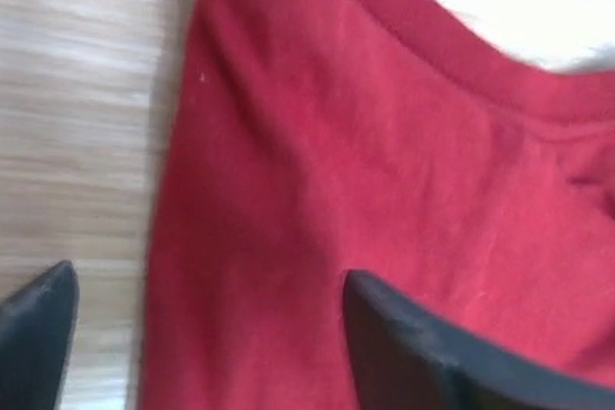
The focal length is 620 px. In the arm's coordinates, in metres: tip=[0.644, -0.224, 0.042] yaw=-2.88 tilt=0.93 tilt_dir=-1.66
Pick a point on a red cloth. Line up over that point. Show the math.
Red cloth: at (354, 133)
Where the gripper would land: (191, 275)
Error right in the image ~ 0.052 m
Error up in the image ~ 0.039 m
Image right, in the arm's axes = (cos(yaw), sin(yaw)) = (cos(-2.88), sin(-2.88)) = (-0.966, -0.259)
Image up, in the arm's axes = (-sin(yaw), cos(yaw)) = (0.259, -0.966)
Move = error right * image right + error up * image up = 0.052 * (-0.966, -0.259) + 0.039 * (0.259, -0.966) = (-0.040, -0.051) m
Target = tip + move = (0.644, -0.224) + (-0.040, -0.051) = (0.604, -0.275) m
Length of the move = sqrt((-0.040)**2 + (-0.051)**2) = 0.065 m
Lined up before moving (within 0.02 m)? 0.065 >= 0.02, so no
